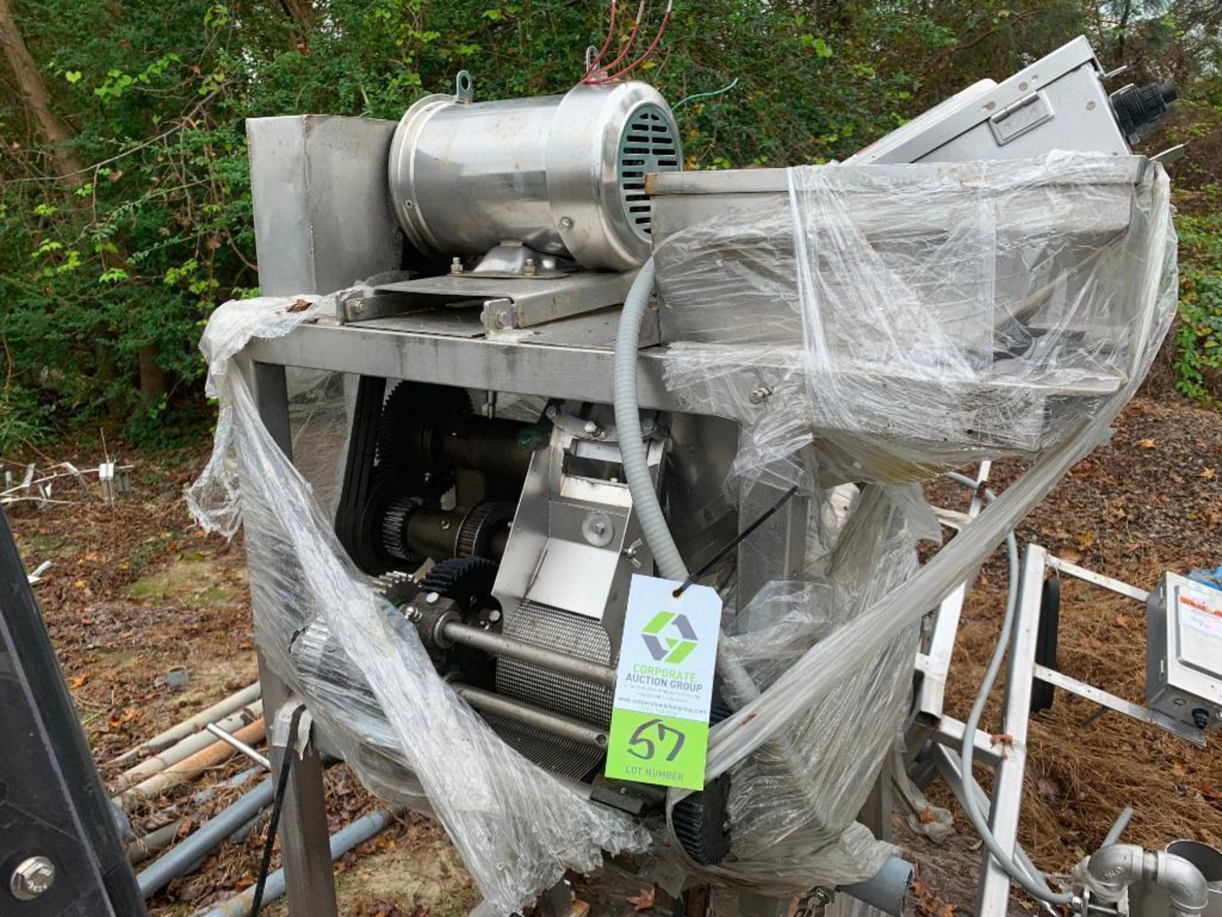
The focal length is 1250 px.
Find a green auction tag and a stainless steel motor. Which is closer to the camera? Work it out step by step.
Green auction tag: pixel (665, 684), depth: about 111.8 cm
Stainless steel motor: pixel (534, 172), depth: about 141.3 cm
Depths: 111.8 < 141.3
Answer: green auction tag
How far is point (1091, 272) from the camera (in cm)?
105.9
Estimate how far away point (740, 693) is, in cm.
117.7
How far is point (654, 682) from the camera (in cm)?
111.7
